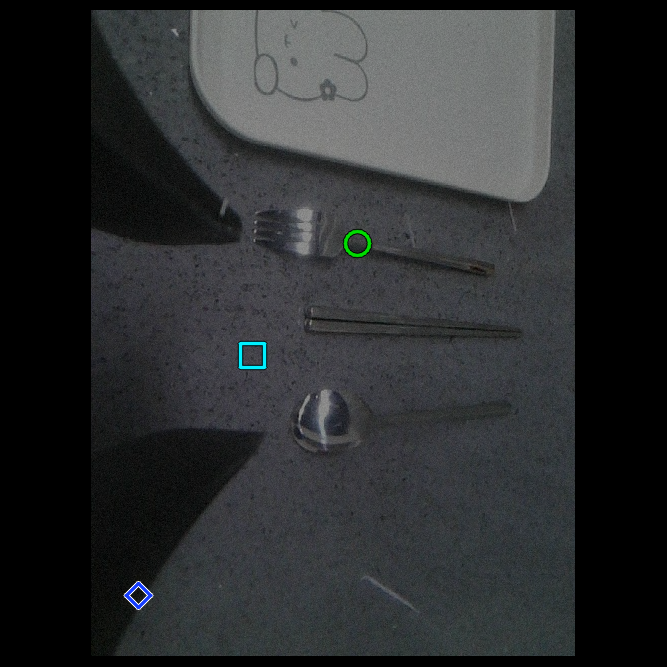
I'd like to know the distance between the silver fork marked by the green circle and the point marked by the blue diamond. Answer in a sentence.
The point marked by the blue diamond lies at a distance from the silver fork marked by the green circle of about 9.6 in.

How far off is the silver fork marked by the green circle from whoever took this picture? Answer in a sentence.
The camera's distance to the silver fork marked by the green circle comes out to 11.6 in.

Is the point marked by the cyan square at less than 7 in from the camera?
No.

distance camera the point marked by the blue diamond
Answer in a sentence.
The camera sees the point marked by the blue diamond at a depth of 2.8 in.

